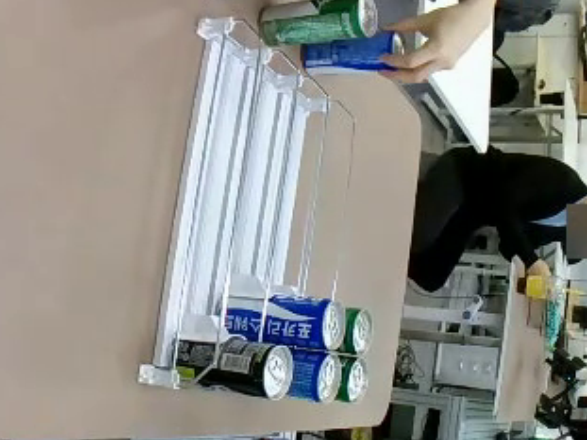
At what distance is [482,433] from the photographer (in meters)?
2.624

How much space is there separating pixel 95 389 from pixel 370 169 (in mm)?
620

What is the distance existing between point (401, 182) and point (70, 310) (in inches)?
29.63

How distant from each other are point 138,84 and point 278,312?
0.272 m

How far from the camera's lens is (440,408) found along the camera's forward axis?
8.185 ft

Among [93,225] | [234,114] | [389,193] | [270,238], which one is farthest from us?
[389,193]

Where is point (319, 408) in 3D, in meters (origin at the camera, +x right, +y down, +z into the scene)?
(0.038, 0.269, 0.953)

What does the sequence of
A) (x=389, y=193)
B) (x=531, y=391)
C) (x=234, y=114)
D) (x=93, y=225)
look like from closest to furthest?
(x=93, y=225), (x=234, y=114), (x=389, y=193), (x=531, y=391)

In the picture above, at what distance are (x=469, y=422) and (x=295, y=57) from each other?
2.055 metres

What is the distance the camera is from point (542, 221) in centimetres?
262.0

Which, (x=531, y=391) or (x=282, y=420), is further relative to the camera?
(x=531, y=391)

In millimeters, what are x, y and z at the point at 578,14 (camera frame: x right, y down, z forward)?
(2016, -1533, 4499)

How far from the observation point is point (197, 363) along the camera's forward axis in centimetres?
64.3

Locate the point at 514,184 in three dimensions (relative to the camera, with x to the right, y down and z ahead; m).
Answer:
(0.857, -0.155, 2.580)

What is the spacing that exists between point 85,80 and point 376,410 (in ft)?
2.613

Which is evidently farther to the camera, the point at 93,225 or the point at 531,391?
the point at 531,391

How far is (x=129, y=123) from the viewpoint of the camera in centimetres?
61.4

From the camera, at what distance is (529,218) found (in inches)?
101.24

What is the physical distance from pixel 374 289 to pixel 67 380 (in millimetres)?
637

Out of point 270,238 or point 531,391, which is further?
point 531,391

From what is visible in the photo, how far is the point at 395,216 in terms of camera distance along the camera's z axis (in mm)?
1162

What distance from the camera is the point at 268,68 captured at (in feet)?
2.636

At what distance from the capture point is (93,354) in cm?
57.9
